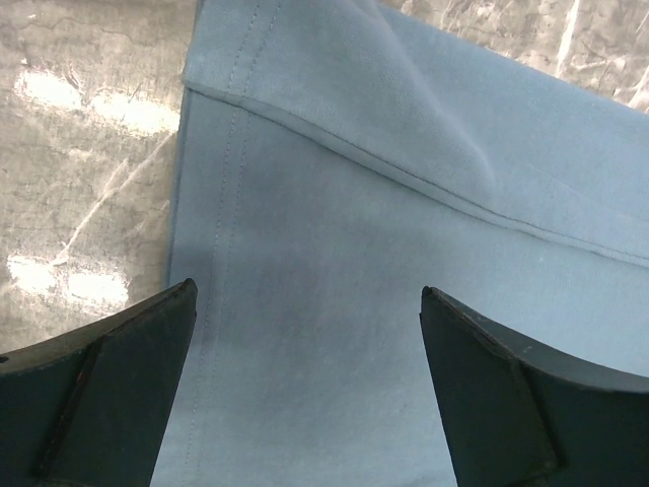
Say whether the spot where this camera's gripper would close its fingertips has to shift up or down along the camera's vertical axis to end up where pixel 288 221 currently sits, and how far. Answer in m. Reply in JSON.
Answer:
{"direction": "up", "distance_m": 0.029}

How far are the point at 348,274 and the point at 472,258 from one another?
0.230 feet

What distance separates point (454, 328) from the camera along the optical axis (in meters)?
0.110

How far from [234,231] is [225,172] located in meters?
0.025

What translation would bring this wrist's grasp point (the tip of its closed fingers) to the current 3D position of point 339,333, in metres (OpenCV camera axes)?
(0.014, 0.026, 0.049)

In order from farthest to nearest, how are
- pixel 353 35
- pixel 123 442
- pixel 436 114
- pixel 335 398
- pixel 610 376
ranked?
pixel 335 398, pixel 436 114, pixel 353 35, pixel 123 442, pixel 610 376

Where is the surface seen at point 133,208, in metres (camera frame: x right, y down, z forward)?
(-0.076, -0.015, 0.159)

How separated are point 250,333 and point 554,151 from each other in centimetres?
18.2

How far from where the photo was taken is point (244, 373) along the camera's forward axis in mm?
189

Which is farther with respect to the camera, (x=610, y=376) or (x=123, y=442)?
(x=123, y=442)

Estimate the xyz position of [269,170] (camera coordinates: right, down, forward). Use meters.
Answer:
(-0.023, -0.032, 0.171)

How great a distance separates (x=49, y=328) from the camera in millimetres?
160

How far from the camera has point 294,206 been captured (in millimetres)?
177

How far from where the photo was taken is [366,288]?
0.646 ft

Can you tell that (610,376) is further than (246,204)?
No

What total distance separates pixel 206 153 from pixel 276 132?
0.030 m

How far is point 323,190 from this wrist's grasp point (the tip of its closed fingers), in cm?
5.3

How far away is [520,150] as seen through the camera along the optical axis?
20.3 cm

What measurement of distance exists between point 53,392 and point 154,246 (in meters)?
0.099

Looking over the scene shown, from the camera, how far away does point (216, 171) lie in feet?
0.540

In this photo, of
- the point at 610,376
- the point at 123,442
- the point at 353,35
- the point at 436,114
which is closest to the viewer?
the point at 610,376

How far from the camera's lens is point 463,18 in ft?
0.593

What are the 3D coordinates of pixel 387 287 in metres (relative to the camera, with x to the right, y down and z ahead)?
(0.033, 0.021, 0.201)

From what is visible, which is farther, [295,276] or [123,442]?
[295,276]

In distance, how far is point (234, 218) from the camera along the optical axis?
0.561 feet

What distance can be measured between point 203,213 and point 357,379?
0.116 m

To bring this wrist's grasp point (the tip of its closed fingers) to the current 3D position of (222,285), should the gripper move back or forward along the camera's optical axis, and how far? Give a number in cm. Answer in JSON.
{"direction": "forward", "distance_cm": 2.7}
